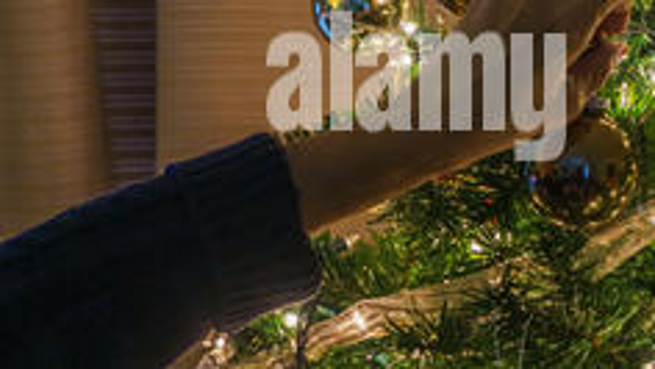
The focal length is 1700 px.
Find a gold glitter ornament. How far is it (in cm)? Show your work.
Location: (587, 173)
Opposite edges: (556, 223), (614, 120)
Size in pixels = sqrt((614 - 556)^2 + (223 - 120)^2) = 118 px
True size: about 6.6 cm
Depth = focal length * true size / size in pixels = 1700 * 6.6 / 118 = 95.1 cm
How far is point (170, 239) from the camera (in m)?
0.791
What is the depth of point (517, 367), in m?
1.014
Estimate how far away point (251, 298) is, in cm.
80.6
